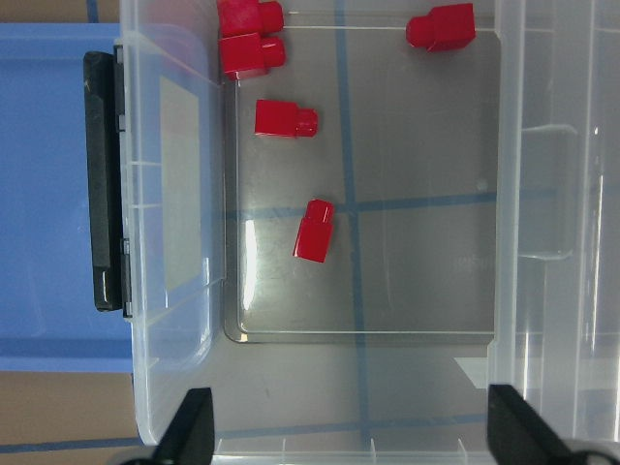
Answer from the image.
Q: What's the camera's distance to the spot at <197, 340>, in inches? No need to be exact.
A: 16 in
Q: I want to know how far the spot at <246, 94> is from the camera. Report lengths in inches. No need to be exact.
A: 17 in
Q: what depth is the spot at <344, 49> at
Report lengths in inches. No need to be exact.
A: 17 in
Q: How far apart, point to point, are the spot at <452, 199> and the spot at <246, 94>, in inches? No need to be exact.
A: 9 in
Q: what is distance between the spot at <197, 340> and the spot at <418, 199>
Report lengths in inches. No need to be exact.
A: 10 in
Q: Estimate the true distance between the spot at <344, 49> and the spot at <466, 287>. Report lengths in inches. No need to be exact.
A: 10 in
